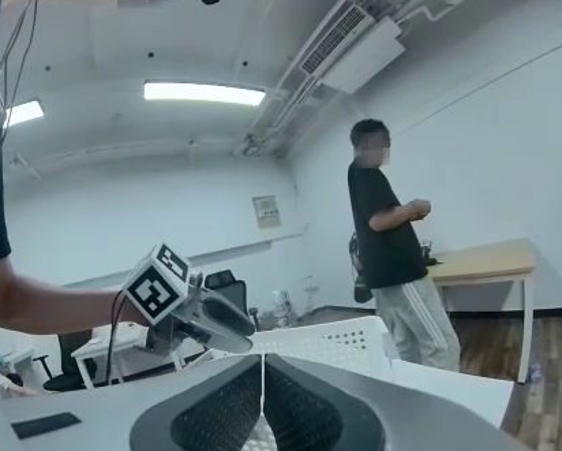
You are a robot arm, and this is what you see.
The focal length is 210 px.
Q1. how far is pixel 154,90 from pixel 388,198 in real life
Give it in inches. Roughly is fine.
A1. 81

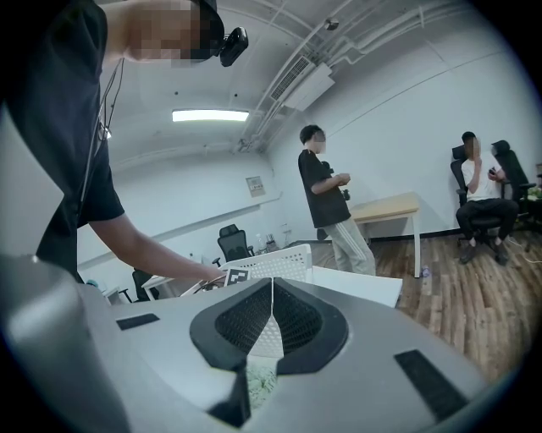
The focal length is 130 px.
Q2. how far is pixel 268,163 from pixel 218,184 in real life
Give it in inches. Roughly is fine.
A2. 66

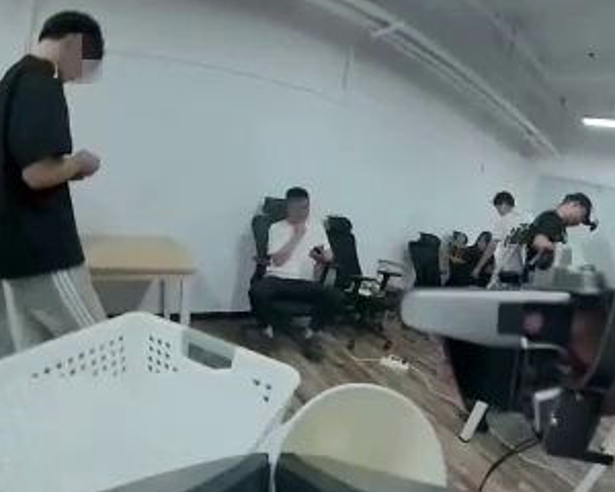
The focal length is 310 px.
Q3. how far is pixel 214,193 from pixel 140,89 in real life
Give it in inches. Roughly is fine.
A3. 39

